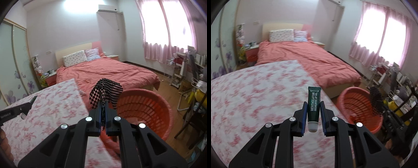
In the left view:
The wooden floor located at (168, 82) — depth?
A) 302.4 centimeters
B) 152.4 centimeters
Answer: B)
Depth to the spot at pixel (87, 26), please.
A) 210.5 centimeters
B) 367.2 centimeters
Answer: A)
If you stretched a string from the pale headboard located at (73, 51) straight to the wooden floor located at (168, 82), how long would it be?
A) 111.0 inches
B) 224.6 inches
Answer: A)
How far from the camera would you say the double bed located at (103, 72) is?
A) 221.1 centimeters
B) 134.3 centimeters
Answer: B)
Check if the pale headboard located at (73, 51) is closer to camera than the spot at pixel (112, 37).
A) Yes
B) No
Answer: A)
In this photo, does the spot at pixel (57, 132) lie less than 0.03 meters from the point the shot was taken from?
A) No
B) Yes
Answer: A)
